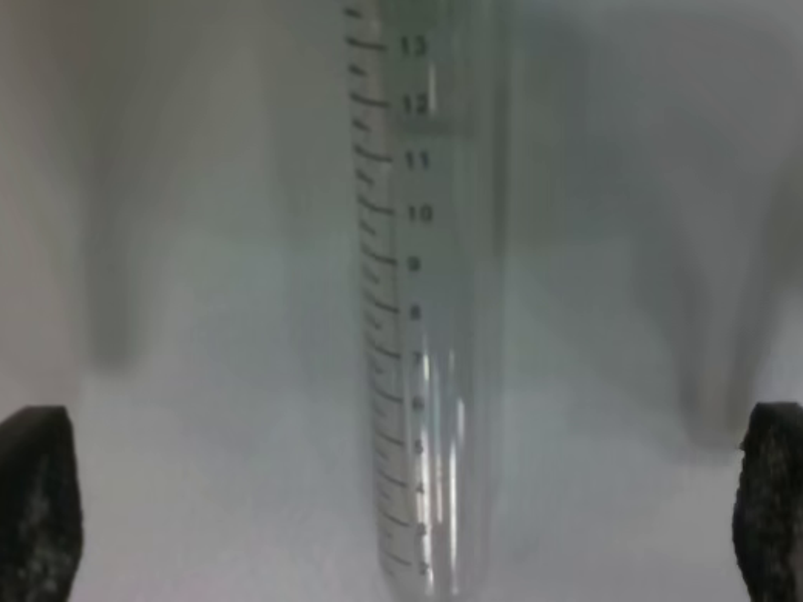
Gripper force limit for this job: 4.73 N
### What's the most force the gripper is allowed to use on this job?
4.73 N

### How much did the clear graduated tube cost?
The photo can't tell me that.

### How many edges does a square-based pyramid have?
Eight edges

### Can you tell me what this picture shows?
A clear tube with dark numbered graduation marks is seen close up against a plain pale surface, with a dark gripper finger at each side.

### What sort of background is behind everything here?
A plain, pale grey-white surface

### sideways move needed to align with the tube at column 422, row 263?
right: 5 millimeters

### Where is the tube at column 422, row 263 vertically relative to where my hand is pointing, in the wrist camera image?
up: 16 millimeters

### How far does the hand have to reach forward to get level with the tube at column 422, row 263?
28 millimeters

